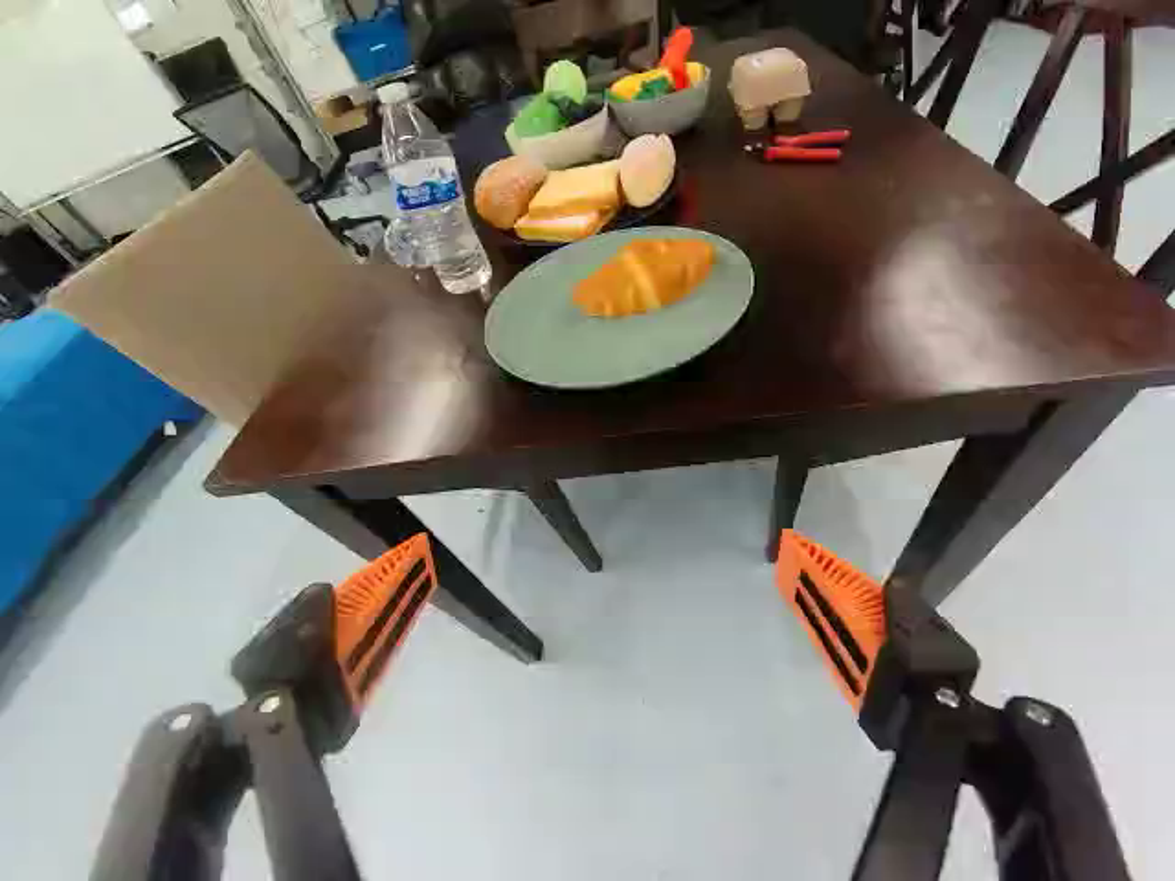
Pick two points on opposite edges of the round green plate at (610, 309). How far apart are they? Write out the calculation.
Actual span ~ 24.7 cm
Endpoints: (486, 339), (754, 276)
Span in pixels = sqrt((754 - 486)**2 + (339 - 276)**2) = 275 px
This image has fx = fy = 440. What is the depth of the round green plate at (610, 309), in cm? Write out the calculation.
Distance from the camera = focal length * actual span / span in pixels = 440 * 24.7 / 275 = 39.5 cm
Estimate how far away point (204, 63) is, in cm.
300.1
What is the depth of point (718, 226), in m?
0.483
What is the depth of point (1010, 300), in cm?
31.9
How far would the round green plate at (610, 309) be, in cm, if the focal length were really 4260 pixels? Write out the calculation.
Distance from the camera = focal length * actual span / span in pixels = 4260 * 24.7 / 275 = 382.6 cm
